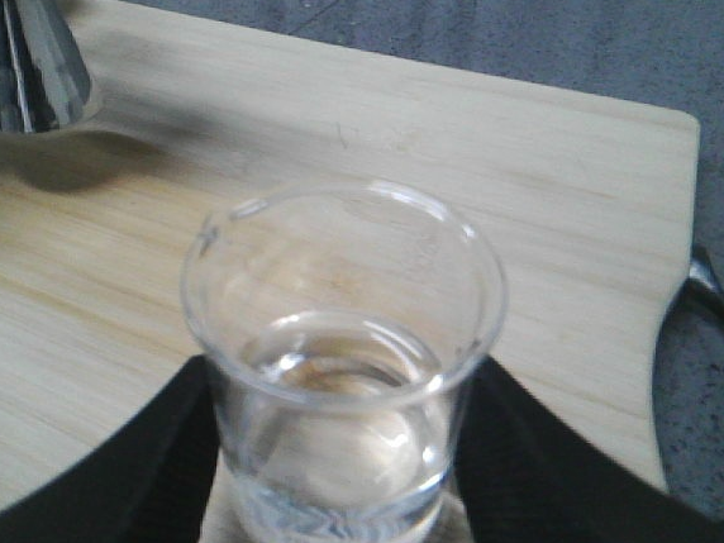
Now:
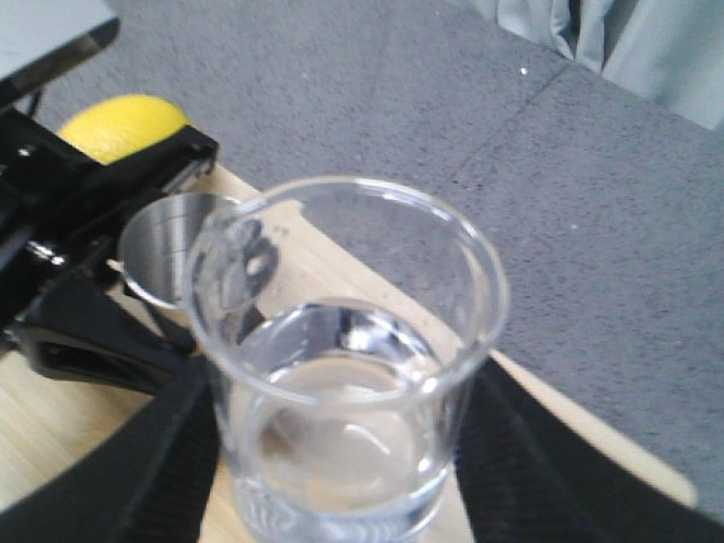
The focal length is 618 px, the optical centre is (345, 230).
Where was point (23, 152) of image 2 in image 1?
moved
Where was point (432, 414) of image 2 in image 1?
moved
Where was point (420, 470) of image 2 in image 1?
moved
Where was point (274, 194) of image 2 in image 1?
moved
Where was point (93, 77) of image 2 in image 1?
out of view
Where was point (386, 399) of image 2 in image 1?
moved
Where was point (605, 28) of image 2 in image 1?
out of view
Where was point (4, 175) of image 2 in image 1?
moved
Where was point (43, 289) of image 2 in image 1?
moved
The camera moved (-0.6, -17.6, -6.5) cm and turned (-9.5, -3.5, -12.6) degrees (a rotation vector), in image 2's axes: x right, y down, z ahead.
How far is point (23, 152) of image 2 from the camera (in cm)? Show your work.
Match in image 1: it moved, so can't triangulate
Estimated depth ≈ 20.7 cm
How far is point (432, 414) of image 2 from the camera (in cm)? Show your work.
Match in image 1: it moved, so can't triangulate
Estimated depth ≈ 12.6 cm
